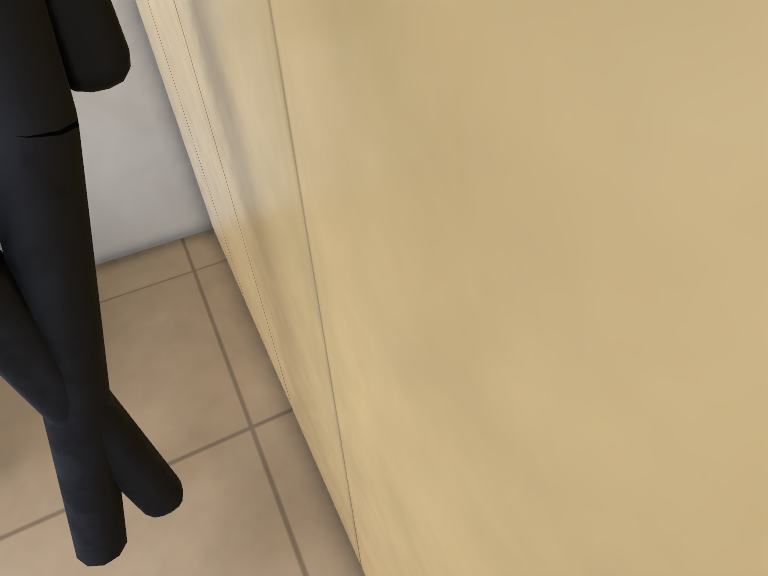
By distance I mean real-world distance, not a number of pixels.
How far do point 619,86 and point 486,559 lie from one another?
6.97 inches

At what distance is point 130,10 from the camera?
2.999 feet

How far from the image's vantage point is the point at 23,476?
874 mm

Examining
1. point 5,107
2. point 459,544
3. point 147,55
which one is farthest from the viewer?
point 147,55

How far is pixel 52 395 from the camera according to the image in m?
0.412

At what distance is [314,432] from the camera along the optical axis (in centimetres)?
68.9

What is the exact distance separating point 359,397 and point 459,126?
0.742ft

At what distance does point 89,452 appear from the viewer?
473 mm

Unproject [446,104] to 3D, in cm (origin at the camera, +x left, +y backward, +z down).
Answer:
(-1.3, -10.5, -3.8)

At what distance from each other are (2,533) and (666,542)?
103.7cm

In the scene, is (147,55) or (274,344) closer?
(274,344)

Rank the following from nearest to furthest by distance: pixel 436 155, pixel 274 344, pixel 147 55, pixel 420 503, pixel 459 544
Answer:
pixel 436 155 < pixel 459 544 < pixel 420 503 < pixel 274 344 < pixel 147 55

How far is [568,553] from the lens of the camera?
12.6 cm

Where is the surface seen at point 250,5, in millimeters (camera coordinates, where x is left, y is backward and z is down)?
(56, -216, -120)

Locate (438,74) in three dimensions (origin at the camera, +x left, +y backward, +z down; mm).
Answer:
(-11, -103, -43)

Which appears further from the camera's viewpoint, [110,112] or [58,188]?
[110,112]

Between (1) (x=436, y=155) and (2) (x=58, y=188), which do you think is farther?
(2) (x=58, y=188)

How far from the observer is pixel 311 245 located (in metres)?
0.276

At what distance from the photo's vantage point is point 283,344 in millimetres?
645

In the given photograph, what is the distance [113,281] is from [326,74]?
1189 millimetres

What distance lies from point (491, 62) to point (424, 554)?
0.924 feet

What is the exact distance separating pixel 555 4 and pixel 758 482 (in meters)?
0.070

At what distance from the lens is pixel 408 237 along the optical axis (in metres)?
0.148
